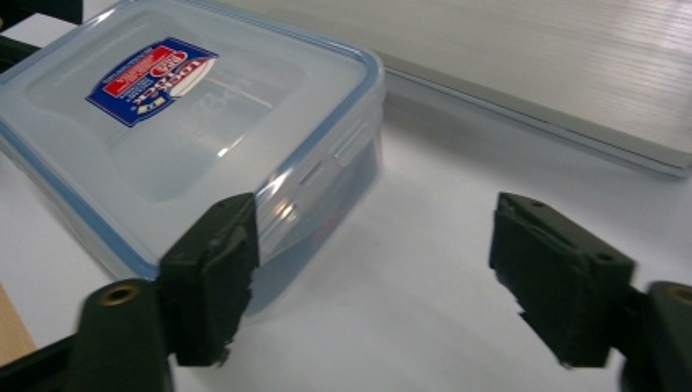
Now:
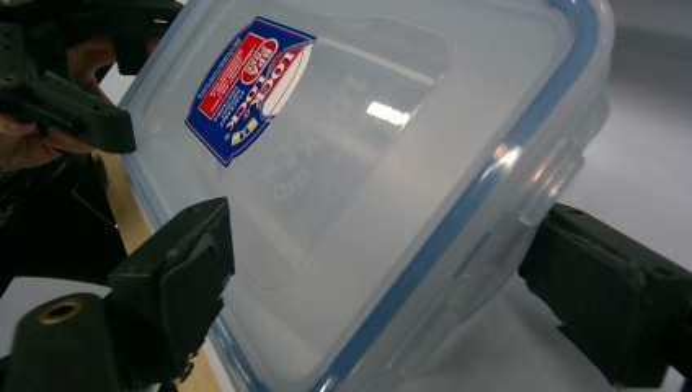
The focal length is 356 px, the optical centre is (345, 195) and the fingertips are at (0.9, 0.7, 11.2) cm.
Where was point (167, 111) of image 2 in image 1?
[62, 90]
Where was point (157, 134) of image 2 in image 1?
[43, 105]
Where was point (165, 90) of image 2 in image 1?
[61, 75]
